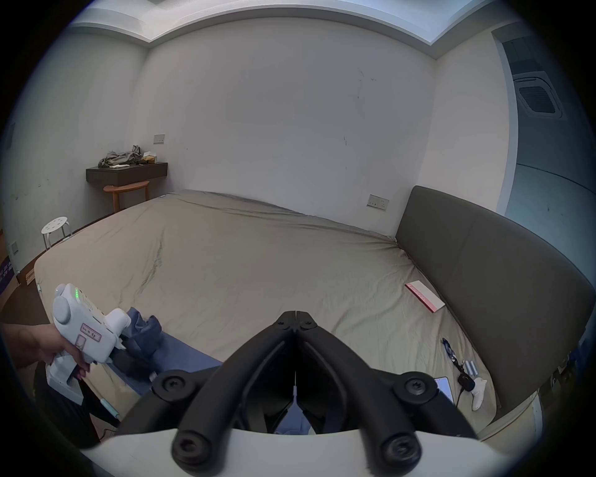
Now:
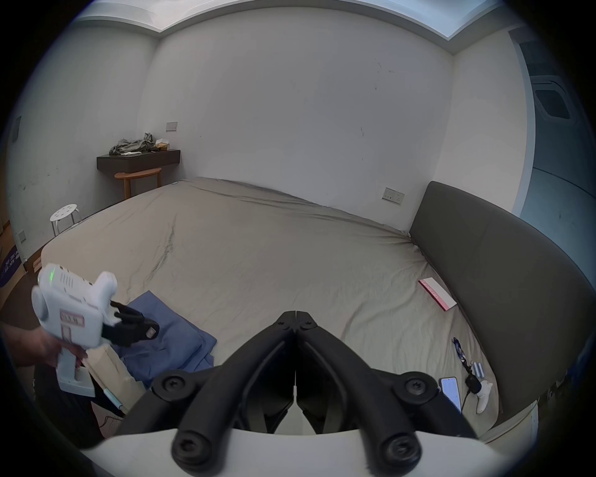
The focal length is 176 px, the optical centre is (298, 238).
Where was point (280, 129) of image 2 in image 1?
[264, 140]
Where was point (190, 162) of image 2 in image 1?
[177, 175]
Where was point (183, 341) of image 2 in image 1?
[173, 352]
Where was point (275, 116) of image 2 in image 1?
[259, 128]
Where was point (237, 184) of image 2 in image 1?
[224, 196]
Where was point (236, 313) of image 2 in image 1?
[224, 324]
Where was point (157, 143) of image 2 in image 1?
[145, 156]
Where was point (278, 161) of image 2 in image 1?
[264, 172]
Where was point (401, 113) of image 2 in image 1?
[383, 121]
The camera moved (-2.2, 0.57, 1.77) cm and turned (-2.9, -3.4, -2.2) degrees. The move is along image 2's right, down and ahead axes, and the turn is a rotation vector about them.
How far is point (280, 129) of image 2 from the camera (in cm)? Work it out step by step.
In image 1: (264, 140)
Lens distortion: too large to triangulate
Estimated depth ≈ 119.6 cm
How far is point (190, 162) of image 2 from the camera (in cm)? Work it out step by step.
In image 1: (177, 175)
Lens distortion: too large to triangulate
Estimated depth ≈ 142.5 cm
